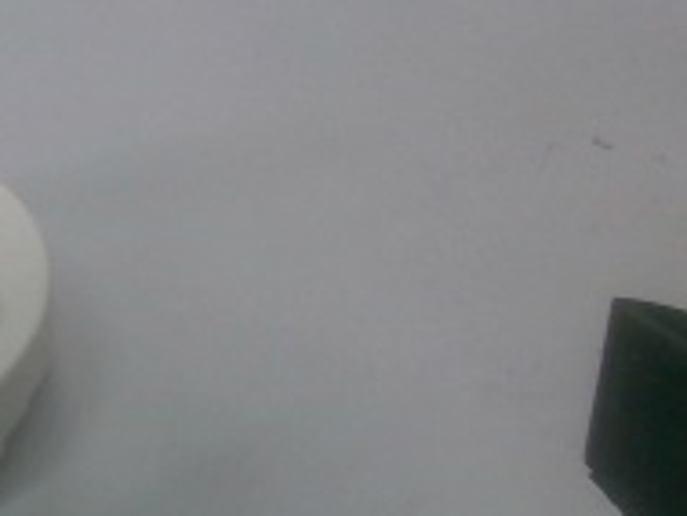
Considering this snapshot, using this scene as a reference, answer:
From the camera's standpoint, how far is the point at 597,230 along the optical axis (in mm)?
294

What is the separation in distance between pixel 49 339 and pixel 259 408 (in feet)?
0.187

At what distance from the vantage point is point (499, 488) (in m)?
0.202

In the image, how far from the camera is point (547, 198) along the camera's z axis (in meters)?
0.300

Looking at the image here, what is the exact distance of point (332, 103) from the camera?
1.020 ft

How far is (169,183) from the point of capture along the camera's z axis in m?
0.251

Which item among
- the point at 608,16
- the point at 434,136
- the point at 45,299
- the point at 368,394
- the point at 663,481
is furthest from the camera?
the point at 608,16

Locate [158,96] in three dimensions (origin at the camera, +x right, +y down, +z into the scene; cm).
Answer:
(-6.8, -5.9, 28.4)

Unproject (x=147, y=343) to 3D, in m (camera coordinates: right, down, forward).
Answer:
(-0.052, 0.023, 0.202)

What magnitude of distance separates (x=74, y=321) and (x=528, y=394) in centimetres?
12.5

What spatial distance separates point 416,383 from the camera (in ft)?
0.719

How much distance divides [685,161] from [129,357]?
0.811 feet

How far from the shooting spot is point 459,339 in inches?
9.30

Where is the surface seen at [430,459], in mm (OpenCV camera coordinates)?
(21, 51, 203)

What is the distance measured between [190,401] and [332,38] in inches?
8.04

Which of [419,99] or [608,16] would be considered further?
[608,16]

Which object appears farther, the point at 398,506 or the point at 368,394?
the point at 368,394

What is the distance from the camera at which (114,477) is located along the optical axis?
172 mm

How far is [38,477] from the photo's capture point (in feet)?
0.544

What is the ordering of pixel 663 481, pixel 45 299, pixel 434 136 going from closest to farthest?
pixel 663 481
pixel 45 299
pixel 434 136

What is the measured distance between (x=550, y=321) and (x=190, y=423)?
0.391 feet

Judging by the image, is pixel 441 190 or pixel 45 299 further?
pixel 441 190

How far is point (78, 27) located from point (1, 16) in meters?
0.030
